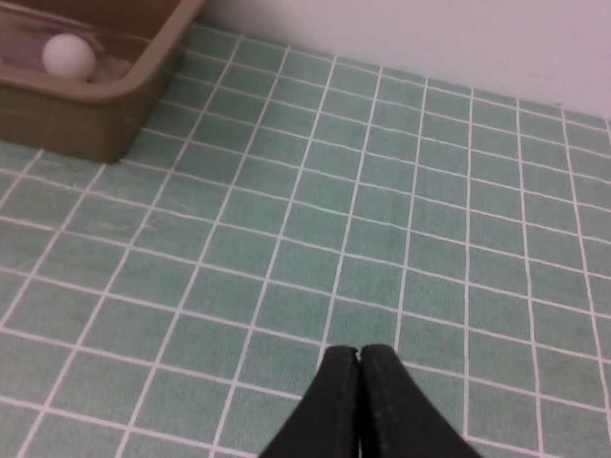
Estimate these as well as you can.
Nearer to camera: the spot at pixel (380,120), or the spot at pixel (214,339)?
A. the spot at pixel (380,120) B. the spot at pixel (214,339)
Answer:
B. the spot at pixel (214,339)
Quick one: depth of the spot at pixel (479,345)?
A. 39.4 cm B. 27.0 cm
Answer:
A. 39.4 cm
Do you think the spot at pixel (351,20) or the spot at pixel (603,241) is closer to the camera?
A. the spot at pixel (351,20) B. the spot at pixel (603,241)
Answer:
B. the spot at pixel (603,241)
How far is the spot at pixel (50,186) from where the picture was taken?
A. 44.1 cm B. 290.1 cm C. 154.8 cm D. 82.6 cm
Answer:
A. 44.1 cm
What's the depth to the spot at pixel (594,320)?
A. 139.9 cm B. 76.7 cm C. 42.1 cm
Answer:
C. 42.1 cm
